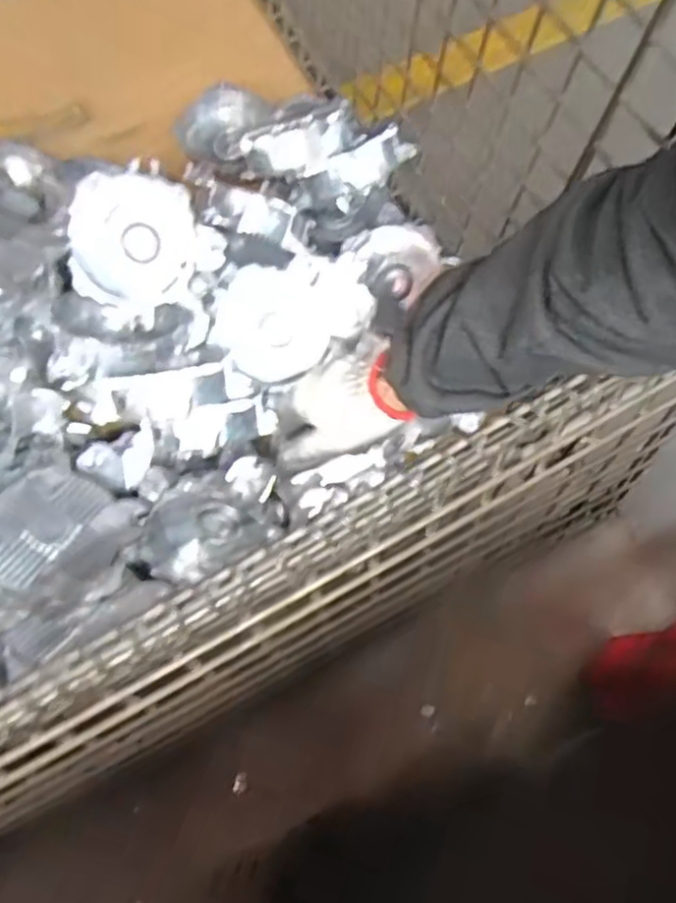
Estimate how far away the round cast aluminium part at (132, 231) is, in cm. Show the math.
Edge pixels: (131, 172), (131, 306)
Real size ≈ 13.6 cm
Size in the image = 306 − 172 = 134 px
Focal length ≈ 710 px
Distance from the camera = focal length × real size ÷ size in the image = 710 × 13.6 ÷ 134 = 72.1 cm
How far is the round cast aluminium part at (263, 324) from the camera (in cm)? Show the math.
Edge pixels: (210, 335), (331, 334)
Real size ≈ 14.1 cm
Size in the image = √((331 − 210)² + (335 − 334)²) = 121 px
Distance from the camera = focal length × real size ÷ size in the image = 710 × 14.1 ÷ 121 = 82.7 cm
